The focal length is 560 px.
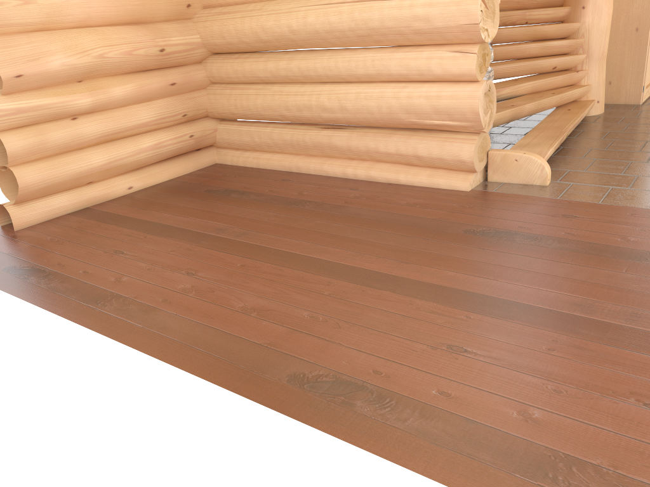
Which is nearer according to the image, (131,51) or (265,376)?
(265,376)

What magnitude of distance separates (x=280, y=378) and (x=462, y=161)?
2865 mm

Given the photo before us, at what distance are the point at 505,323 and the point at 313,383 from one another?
1021 millimetres

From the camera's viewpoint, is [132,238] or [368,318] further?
[132,238]

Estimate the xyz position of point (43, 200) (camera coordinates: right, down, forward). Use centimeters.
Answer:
(-250, -39, 499)

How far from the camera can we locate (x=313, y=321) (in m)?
2.98

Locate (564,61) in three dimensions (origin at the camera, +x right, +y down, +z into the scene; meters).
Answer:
(2.87, -2.18, 6.75)

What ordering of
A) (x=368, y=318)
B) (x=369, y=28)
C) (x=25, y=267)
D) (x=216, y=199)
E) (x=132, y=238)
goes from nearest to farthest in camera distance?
(x=368, y=318) < (x=25, y=267) < (x=132, y=238) < (x=369, y=28) < (x=216, y=199)

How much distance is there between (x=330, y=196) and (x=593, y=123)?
146 inches

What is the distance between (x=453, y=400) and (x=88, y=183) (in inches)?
168

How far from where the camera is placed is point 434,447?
2.06 meters

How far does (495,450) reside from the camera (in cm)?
202

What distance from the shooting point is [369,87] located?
198 inches

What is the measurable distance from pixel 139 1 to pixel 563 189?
13.9ft

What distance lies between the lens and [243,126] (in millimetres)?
6191

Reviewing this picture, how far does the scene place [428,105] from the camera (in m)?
4.68

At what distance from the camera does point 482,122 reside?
4501mm

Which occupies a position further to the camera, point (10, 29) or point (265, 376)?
point (10, 29)

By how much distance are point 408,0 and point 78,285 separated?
3259 mm

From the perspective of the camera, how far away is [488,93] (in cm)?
460

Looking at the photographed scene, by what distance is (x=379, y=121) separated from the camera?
5.07 m

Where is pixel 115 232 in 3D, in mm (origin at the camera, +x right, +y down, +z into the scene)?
(-1701, -90, 4564)

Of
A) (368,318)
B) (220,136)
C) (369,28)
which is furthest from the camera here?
(220,136)
